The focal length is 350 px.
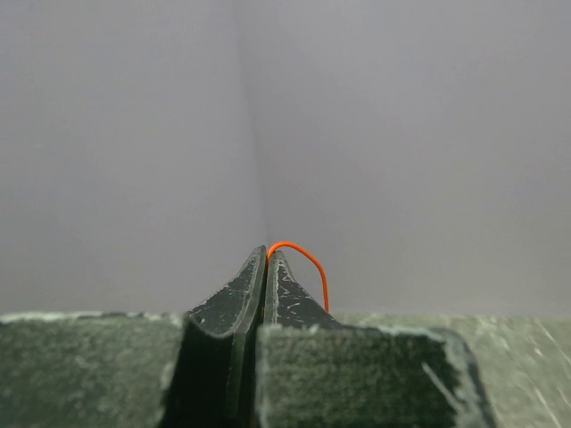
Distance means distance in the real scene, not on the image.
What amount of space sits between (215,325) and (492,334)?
2.819ft

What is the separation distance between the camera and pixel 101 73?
255mm

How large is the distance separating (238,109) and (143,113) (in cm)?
24.8

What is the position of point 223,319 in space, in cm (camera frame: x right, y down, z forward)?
(-1.3, 2.3, 7.6)

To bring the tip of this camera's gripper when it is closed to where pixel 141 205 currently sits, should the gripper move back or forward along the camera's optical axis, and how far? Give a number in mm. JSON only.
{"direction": "forward", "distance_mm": 158}

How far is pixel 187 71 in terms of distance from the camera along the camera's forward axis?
379 millimetres

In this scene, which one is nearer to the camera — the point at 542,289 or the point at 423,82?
the point at 423,82

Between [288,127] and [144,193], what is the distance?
1.117 ft

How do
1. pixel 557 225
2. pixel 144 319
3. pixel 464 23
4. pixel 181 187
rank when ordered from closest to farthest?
pixel 144 319 → pixel 181 187 → pixel 464 23 → pixel 557 225

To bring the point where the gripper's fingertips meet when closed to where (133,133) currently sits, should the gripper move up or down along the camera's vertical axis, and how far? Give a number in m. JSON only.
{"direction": "up", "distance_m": 0.088}

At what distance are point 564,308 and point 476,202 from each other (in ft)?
1.209

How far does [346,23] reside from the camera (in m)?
0.491

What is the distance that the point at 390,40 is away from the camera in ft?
1.631

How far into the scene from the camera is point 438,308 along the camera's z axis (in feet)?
2.641

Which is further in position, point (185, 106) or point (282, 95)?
point (282, 95)

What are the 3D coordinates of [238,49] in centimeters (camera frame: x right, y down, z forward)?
(-6.9, -25.1, 52.3)

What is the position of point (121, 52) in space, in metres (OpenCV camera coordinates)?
(-0.129, -0.130, 0.275)

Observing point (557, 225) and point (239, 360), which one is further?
point (557, 225)

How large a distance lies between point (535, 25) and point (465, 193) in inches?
10.68

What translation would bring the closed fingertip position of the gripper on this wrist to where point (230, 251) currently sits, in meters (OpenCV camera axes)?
(-0.075, 0.036, 0.377)

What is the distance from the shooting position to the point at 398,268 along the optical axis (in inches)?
29.56

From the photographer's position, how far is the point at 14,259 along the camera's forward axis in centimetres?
20.2

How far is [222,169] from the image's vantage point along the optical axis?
0.484 m

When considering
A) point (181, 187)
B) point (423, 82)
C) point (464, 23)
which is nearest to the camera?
point (181, 187)

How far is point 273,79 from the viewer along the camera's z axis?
55.1 cm

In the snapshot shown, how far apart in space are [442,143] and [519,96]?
12.3 centimetres

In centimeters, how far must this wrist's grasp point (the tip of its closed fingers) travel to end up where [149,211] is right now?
20.7
